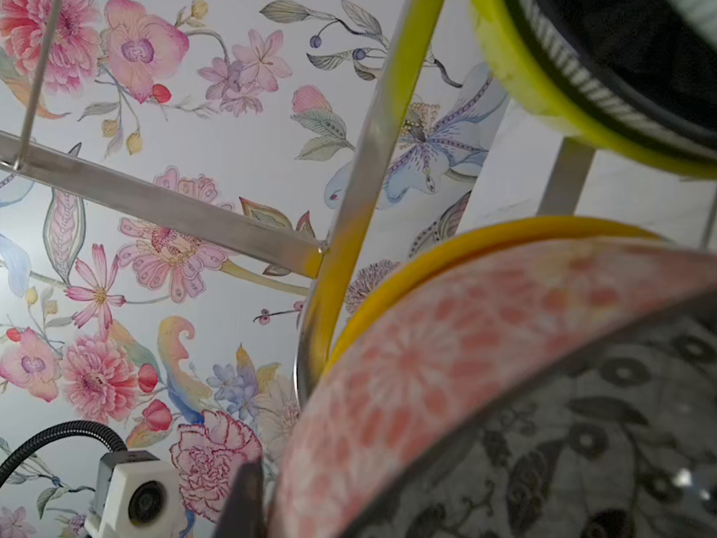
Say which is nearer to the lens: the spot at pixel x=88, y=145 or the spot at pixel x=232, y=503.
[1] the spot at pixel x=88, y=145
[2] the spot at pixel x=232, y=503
[2] the spot at pixel x=232, y=503

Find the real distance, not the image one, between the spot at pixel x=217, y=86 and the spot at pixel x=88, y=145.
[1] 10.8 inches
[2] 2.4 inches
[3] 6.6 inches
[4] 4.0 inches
[3] 6.6 inches

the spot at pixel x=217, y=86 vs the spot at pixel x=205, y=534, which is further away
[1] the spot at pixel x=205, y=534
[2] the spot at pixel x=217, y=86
[1] the spot at pixel x=205, y=534

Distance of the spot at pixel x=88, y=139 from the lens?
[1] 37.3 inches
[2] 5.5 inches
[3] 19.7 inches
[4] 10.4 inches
[3] 19.7 inches

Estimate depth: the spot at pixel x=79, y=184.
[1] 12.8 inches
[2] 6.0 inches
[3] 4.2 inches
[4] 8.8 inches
[2] 6.0 inches

